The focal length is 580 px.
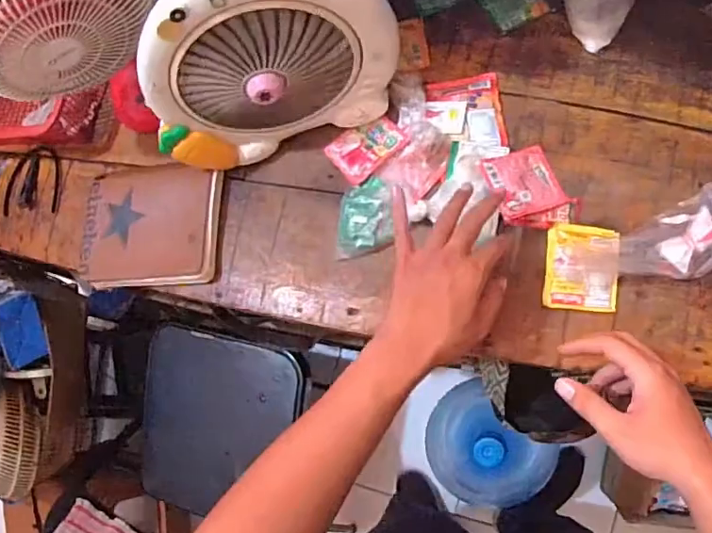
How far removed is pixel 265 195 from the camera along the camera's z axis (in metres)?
0.678

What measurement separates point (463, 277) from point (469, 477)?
808 mm

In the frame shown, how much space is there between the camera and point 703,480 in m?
0.337

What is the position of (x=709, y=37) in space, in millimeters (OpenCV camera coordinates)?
(401, -289, 565)

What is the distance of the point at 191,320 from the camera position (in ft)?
4.111

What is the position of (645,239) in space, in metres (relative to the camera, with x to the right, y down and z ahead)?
(0.294, -0.029, 0.541)

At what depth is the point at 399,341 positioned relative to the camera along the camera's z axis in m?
0.461

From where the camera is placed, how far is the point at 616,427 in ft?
1.266

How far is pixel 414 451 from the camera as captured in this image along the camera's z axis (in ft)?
4.855

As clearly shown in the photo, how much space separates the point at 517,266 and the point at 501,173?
0.098 m

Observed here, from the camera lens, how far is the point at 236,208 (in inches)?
27.07

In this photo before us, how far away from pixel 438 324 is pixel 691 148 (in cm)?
35.5

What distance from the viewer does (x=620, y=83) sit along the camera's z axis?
1.925ft

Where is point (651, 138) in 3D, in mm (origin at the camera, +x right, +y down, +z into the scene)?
(315, -146, 564)

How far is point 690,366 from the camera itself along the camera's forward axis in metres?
0.512
